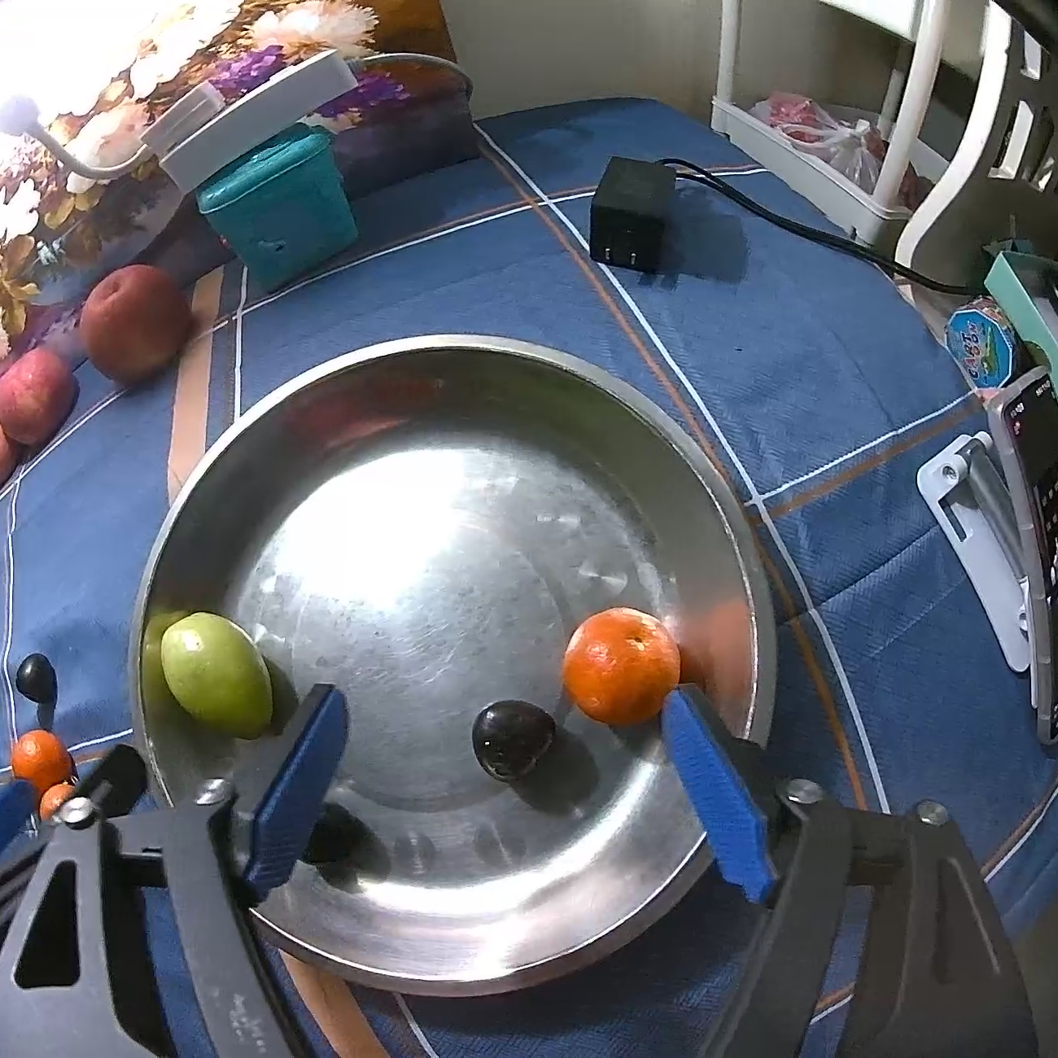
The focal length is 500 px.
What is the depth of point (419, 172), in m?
0.269
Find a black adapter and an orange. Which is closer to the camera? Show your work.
Black adapter: at (633, 196), depth ≈ 18.5 cm
Orange: at (619, 662), depth ≈ 13.5 cm
Depths: 13.5 < 18.5
Closer to the camera: orange
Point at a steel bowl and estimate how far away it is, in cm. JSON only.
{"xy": [412, 523], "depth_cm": 18.8}
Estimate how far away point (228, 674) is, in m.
0.149
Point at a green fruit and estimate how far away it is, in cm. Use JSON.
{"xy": [212, 666], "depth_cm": 14.7}
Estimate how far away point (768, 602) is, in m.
0.131
